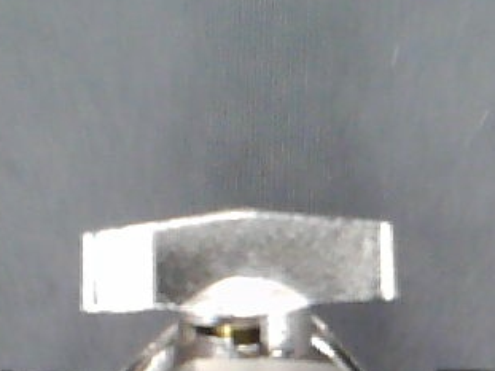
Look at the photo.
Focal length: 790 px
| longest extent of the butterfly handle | 5cm |
